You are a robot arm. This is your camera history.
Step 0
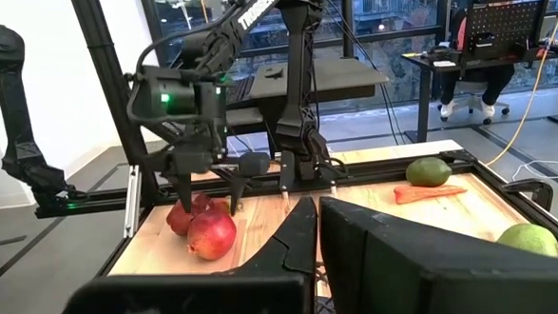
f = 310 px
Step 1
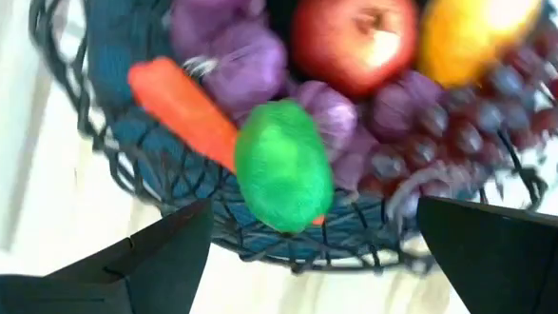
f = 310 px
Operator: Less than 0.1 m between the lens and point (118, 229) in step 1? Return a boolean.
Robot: false
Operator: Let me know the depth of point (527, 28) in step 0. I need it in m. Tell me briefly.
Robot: 1.89 m or so.
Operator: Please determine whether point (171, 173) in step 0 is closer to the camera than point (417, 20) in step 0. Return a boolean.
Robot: true
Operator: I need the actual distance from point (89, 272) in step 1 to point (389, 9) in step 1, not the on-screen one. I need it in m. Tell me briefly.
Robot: 0.17 m or so.
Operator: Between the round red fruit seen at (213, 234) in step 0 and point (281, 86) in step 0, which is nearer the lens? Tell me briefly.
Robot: Going with the round red fruit seen at (213, 234) in step 0.
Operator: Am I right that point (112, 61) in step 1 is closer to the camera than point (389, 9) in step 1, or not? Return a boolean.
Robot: false
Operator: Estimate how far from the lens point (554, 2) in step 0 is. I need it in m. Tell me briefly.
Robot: About 1.90 m from the camera.
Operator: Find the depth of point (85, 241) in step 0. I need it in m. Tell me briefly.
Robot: The depth is 2.09 m.
